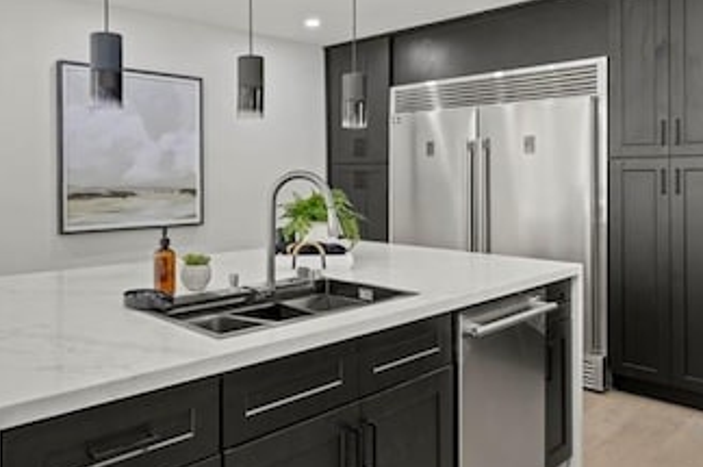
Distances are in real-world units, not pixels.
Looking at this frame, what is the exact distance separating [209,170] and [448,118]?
1828mm

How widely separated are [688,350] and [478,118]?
189cm

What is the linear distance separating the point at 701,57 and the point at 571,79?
0.72m

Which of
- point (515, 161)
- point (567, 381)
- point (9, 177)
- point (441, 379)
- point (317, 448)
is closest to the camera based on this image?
point (317, 448)

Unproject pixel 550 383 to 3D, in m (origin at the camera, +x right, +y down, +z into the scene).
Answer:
(0.77, 0.58, 2.75)

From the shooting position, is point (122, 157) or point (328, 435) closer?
point (328, 435)

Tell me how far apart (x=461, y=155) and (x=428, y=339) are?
2.87 meters

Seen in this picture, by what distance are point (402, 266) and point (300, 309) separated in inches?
32.0

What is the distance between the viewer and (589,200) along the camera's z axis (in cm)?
423

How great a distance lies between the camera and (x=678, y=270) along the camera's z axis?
3.98 meters

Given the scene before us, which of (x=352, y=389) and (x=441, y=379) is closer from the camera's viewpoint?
(x=352, y=389)

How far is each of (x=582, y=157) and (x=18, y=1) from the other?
3632 mm

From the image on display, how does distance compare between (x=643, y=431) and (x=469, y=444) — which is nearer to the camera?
(x=469, y=444)

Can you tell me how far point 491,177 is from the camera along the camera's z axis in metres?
4.62

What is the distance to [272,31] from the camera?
195 inches

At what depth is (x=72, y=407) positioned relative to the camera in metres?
1.17

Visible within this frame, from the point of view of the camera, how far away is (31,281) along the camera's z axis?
88.6 inches

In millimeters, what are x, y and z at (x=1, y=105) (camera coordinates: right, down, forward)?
(-2091, -760, 3490)

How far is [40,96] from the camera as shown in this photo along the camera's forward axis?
3666 mm

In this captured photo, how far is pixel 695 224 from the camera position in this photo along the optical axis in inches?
153

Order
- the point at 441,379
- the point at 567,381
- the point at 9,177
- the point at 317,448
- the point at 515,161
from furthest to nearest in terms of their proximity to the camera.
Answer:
the point at 515,161 → the point at 9,177 → the point at 567,381 → the point at 441,379 → the point at 317,448

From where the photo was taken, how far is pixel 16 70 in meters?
3.54

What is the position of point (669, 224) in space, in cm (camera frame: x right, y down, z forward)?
(178, -7, 398)
